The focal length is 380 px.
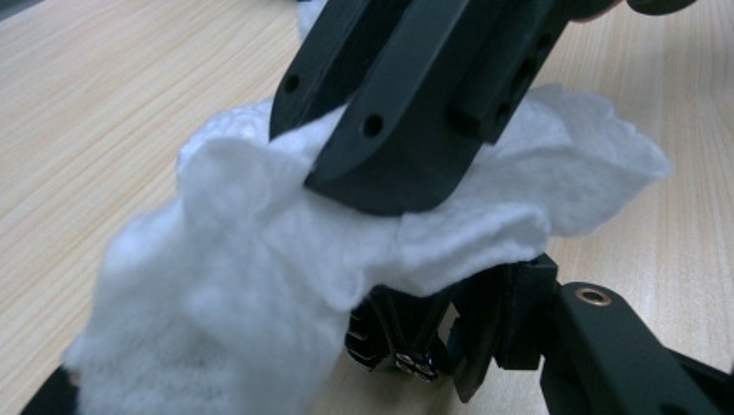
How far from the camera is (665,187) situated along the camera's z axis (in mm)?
152

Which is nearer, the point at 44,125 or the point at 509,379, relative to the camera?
the point at 509,379

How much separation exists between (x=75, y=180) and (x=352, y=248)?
0.649 ft

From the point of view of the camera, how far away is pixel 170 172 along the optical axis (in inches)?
7.29

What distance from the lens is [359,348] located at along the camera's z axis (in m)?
0.10

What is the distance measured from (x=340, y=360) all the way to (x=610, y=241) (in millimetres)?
108

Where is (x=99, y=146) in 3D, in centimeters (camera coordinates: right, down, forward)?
(-14.6, -3.4, 20.4)

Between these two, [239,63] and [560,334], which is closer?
[560,334]

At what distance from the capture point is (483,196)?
60 millimetres

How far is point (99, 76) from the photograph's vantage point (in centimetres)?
25.0

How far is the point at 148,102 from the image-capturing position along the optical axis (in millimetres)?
225

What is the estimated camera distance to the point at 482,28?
0.04 m

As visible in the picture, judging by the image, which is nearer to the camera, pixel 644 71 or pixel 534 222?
pixel 534 222

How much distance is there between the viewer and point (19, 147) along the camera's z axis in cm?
20.9

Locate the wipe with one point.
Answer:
(241,277)

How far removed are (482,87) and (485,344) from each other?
0.06 meters

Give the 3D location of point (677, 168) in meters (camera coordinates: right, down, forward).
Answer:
(0.131, -0.017, 0.158)

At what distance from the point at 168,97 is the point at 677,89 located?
28.0 cm
